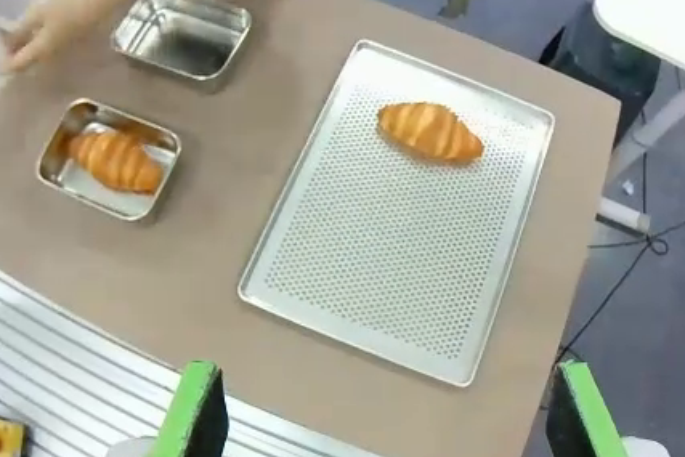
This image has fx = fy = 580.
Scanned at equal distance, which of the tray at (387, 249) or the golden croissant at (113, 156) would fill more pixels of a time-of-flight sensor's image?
The tray.
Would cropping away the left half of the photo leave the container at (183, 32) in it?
No.
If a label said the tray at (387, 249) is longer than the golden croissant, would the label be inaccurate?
No.
